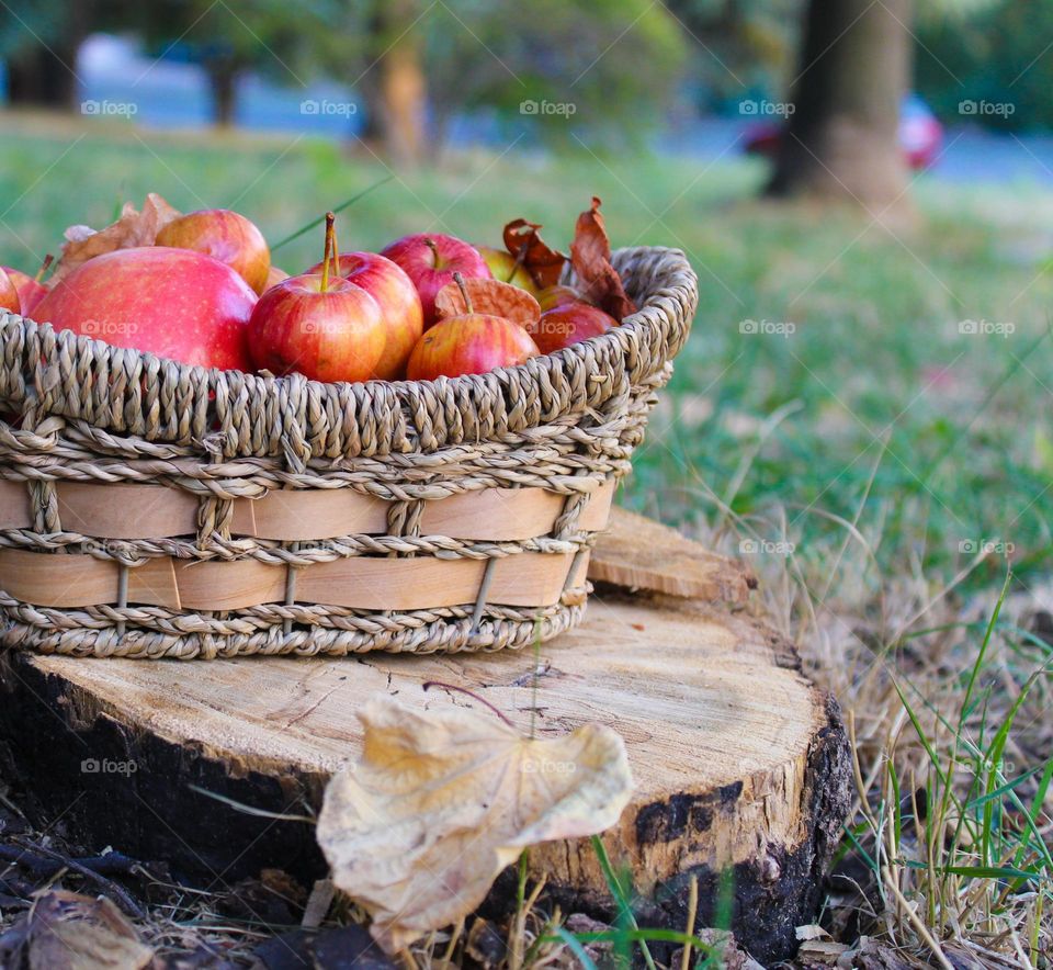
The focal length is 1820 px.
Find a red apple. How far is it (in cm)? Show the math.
Location: (156, 305)
Edge pixels: (53, 290), (248, 318)
Apparent size = sqrt((248 - 53)^2 + (318 - 290)^2) = 197 px
Physical size ≈ 7.5 cm
Depth = focal length * physical size / apparent size = 1820 * 7.5 / 197 = 69.3 cm
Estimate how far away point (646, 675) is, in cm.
71.5
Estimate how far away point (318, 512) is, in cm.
65.7
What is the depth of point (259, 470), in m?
0.64
